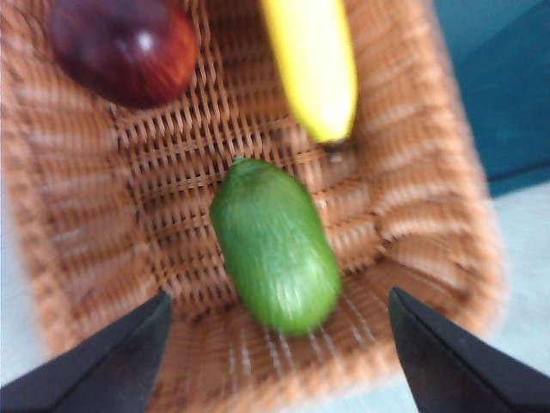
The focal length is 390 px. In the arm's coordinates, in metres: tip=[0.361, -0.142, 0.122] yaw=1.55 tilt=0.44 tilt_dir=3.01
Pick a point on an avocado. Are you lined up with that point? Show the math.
Avocado: at (281, 266)
Going straight down, the gripper lands at: (279, 286)
Offset right in the image ≈ 0.001 m
Offset up in the image ≈ 0.009 m
Image right, in the arm's axes = (cos(yaw), sin(yaw)) = (cos(1.55), sin(1.55)) = (0.021, 1.000)
Image up, in the arm's axes = (-sin(yaw), cos(yaw)) = (-1.000, 0.021)
Move = offset right * image right + offset up * image up = 0.001 * (0.021, 1.000) + 0.009 * (-1.000, 0.021) = (-0.009, 0.001) m
Goal = tip + move = (0.361, -0.142) + (-0.009, 0.001) = (0.352, -0.141) m
Length of the move = sqrt((-0.009)^2 + 0.001^2) = 0.009 m
Lined up (within 0.02 m)? 0.009 < 0.02, so yes
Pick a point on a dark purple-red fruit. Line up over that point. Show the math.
Dark purple-red fruit: at (126, 49)
Going straight down, the gripper lands at: (279, 286)
Offset right in the image ≈ -0.063 m
Offset up in the image ≈ 0.100 m
Image right, in the arm's axes = (cos(yaw), sin(yaw)) = (cos(1.55), sin(1.55)) = (0.021, 1.000)
Image up, in the arm's axes = (-sin(yaw), cos(yaw)) = (-1.000, 0.021)
Move = offset right * image right + offset up * image up = -0.063 * (0.021, 1.000) + 0.100 * (-1.000, 0.021) = (-0.101, -0.061) m
Goal = tip + move = (0.361, -0.142) + (-0.101, -0.061) = (0.260, -0.203) m
Length of the move = sqrt((-0.101)^2 + (-0.061)^2) = 0.118 m
Lined up before the move (within 0.02 m)? 0.118 >= 0.02, so no
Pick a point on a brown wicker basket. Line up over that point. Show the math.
Brown wicker basket: at (113, 184)
Going straight down, the gripper lands at: (279, 286)
Offset right in the image ≈ -0.084 m
Offset up in the image ≈ 0.049 m
Image right, in the arm's axes = (cos(yaw), sin(yaw)) = (cos(1.55), sin(1.55)) = (0.021, 1.000)
Image up, in the arm's axes = (-sin(yaw), cos(yaw)) = (-1.000, 0.021)
Move = offset right * image right + offset up * image up = -0.084 * (0.021, 1.000) + 0.049 * (-1.000, 0.021) = (-0.051, -0.083) m
Goal = tip + move = (0.361, -0.142) + (-0.051, -0.083) = (0.310, -0.225) m
Length of the move = sqrt((-0.051)^2 + (-0.083)^2) = 0.097 m
Lined up before the move (within 0.02 m)? 0.097 >= 0.02, so no
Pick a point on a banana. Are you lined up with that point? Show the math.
Banana: at (308, 30)
Going straight down, the gripper lands at: (279, 286)
Offset right in the image ≈ 0.015 m
Offset up in the image ≈ 0.116 m
Image right, in the arm's axes = (cos(yaw), sin(yaw)) = (cos(1.55), sin(1.55)) = (0.021, 1.000)
Image up, in the arm's axes = (-sin(yaw), cos(yaw)) = (-1.000, 0.021)
Move = offset right * image right + offset up * image up = 0.015 * (0.021, 1.000) + 0.116 * (-1.000, 0.021) = (-0.116, 0.017) m
Goal = tip + move = (0.361, -0.142) + (-0.116, 0.017) = (0.245, -0.125) m
Length of the move = sqrt((-0.116)^2 + 0.017^2) = 0.117 m
Lined up (within 0.02 m)? 0.117 >= 0.02, so no
